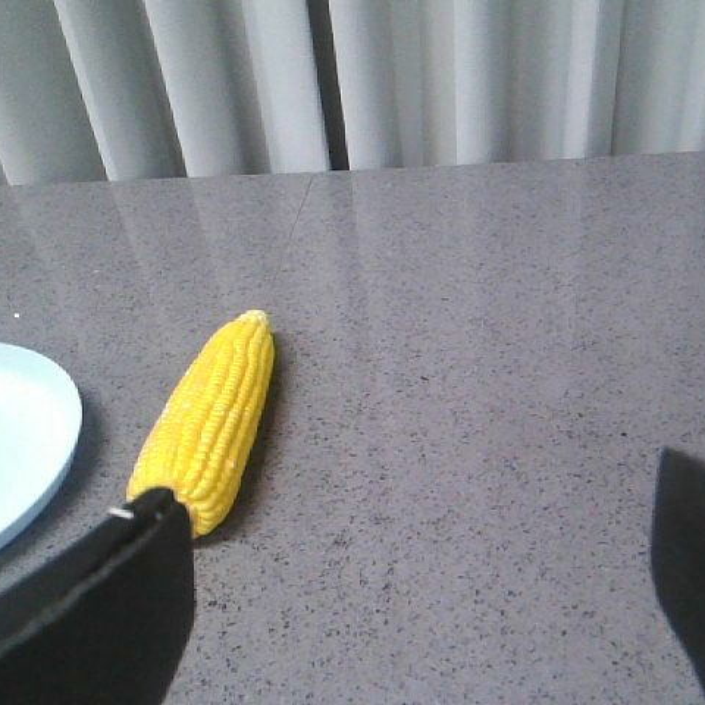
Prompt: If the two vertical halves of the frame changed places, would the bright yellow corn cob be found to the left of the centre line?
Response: no

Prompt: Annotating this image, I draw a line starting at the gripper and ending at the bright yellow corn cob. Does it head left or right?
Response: left

